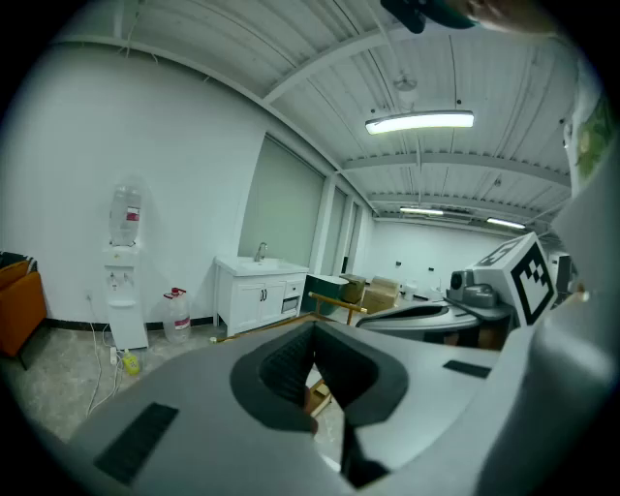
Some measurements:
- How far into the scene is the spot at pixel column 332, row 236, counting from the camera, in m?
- About 3.29 m.
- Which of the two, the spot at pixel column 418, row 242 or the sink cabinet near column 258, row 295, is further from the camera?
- The spot at pixel column 418, row 242.
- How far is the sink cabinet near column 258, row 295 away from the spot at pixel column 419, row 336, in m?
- About 1.43 m.
